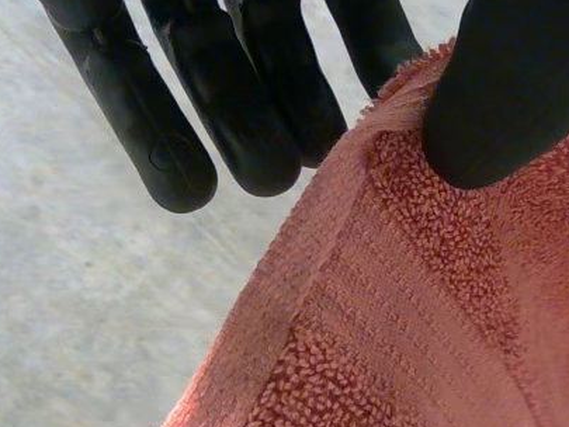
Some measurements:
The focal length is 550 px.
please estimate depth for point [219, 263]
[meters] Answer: Point [219, 263] sits about 0.715 m away.
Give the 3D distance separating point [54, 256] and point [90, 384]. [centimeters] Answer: They're about 15.2 cm apart.
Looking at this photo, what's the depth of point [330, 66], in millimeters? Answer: I'd estimate 802 mm.
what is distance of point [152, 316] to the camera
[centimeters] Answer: 68.1 cm or so.
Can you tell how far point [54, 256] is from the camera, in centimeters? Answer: 65.4 cm, roughly.
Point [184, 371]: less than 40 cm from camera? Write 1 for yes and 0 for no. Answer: 0
